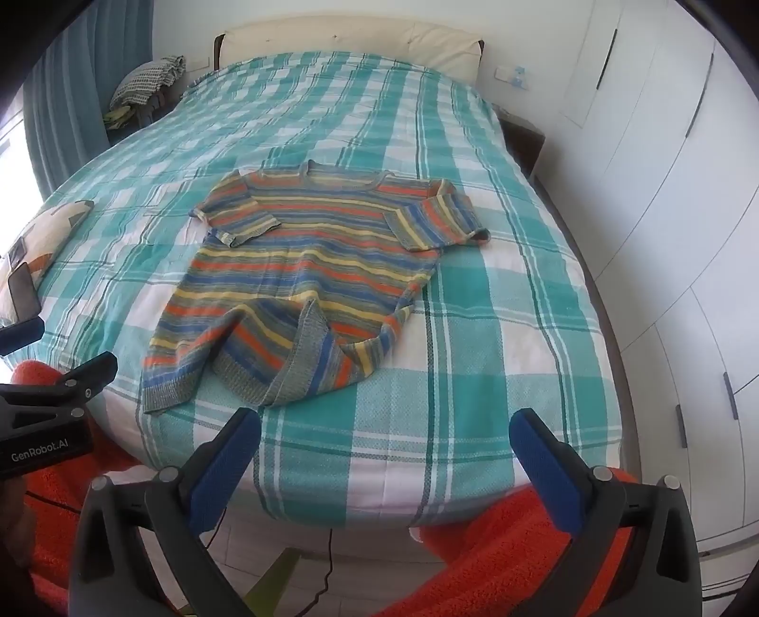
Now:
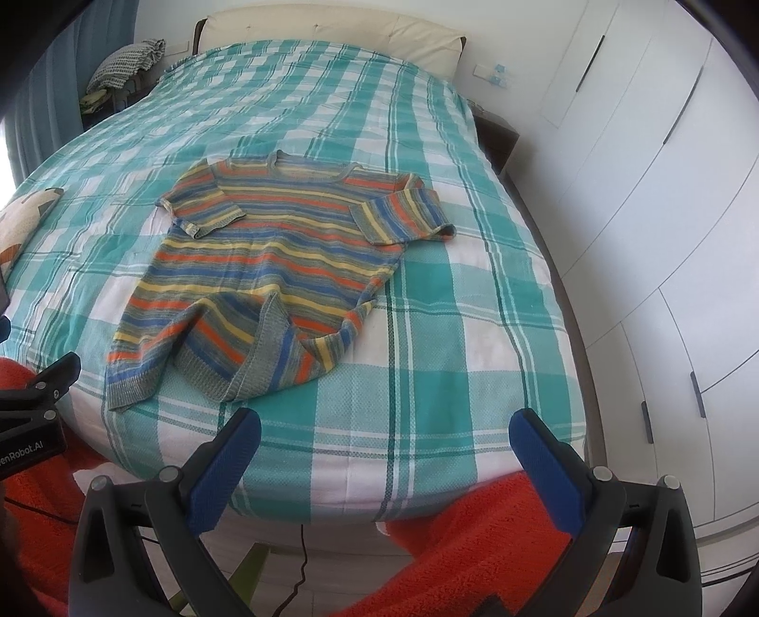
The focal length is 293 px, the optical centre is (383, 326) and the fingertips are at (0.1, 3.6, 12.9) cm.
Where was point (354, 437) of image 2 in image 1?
[393, 441]
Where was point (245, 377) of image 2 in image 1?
[284, 381]
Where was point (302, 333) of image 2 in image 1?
[342, 338]
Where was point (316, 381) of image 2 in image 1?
[355, 385]
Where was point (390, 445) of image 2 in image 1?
[429, 449]
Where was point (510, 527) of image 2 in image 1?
[546, 531]
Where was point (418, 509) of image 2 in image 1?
[454, 514]
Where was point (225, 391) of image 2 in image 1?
[263, 395]
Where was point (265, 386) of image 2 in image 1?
[304, 390]
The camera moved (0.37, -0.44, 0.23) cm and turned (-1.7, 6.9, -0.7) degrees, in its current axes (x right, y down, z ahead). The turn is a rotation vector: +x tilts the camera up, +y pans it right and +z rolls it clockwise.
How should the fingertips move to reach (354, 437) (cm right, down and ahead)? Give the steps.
In image 1: (393, 441)
Lens distortion: small
Corrected for the turn = (393, 441) rotated by (1.7, -6.9, 0.7) degrees = (356, 431)
Shift in y = 431 - 437 = -6 px, too small to triangulate
Depth ≈ 28.1 cm
Right of the camera ≈ -3.0 cm
Down from the camera ≈ 11.2 cm
From the fingertips = (right, down, depth) - fingertips = (-3.0, 11.2, 28.1) - (0.1, 3.6, 12.9) = (-3.1, 7.6, 15.2) cm
If I closed now, would that point be between the fingertips? no
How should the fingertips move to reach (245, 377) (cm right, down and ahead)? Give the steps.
In image 1: (284, 381)
Lens distortion: small
Corrected for the turn = (284, 381) rotated by (1.7, -6.9, 0.7) degrees = (243, 373)
Shift in y = 373 - 377 = -4 px, too small to triangulate
Depth ≈ 26.6 cm
Right of the camera ≈ -13.8 cm
Down from the camera ≈ 5.0 cm
From the fingertips = (right, down, depth) - fingertips = (-13.8, 5.0, 26.6) - (0.1, 3.6, 12.9) = (-13.9, 1.4, 13.7) cm
If I closed now, would that point be between the fingertips? no
